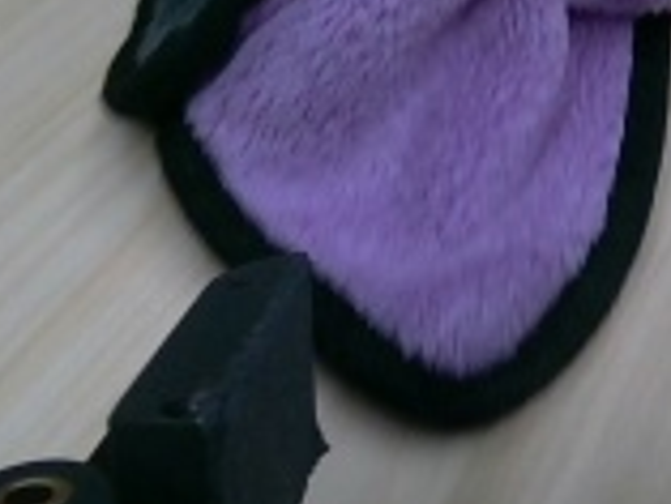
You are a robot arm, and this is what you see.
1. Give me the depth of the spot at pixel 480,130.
Close to 155 millimetres.
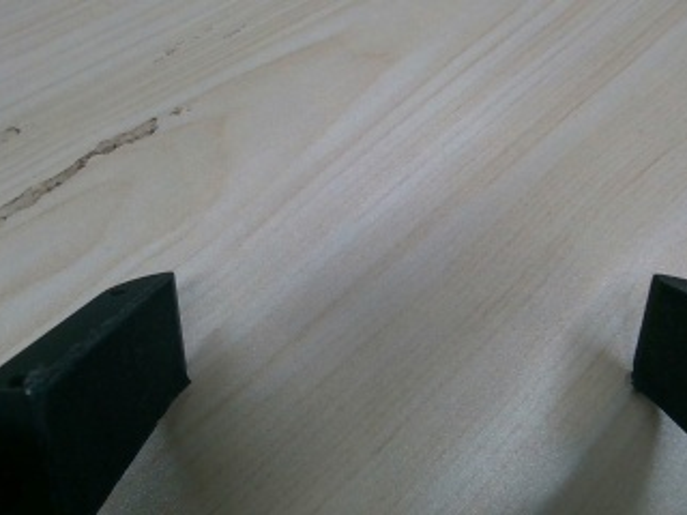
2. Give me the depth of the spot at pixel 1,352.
Close to 105 millimetres.
